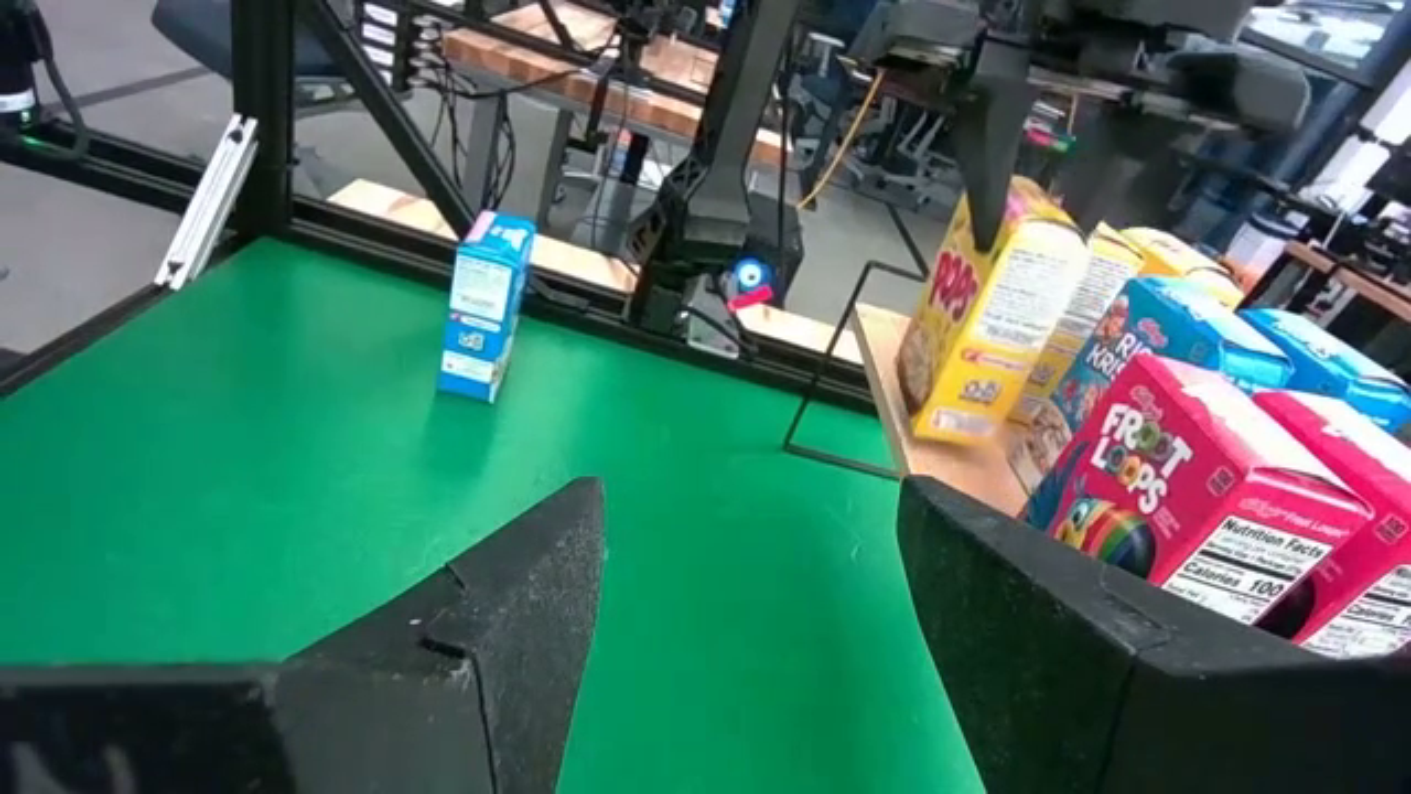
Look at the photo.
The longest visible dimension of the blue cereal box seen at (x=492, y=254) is 13.2 centimeters.
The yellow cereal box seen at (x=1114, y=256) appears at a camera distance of 39.4 centimeters.
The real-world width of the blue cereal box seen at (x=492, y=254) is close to 4.6 centimeters.
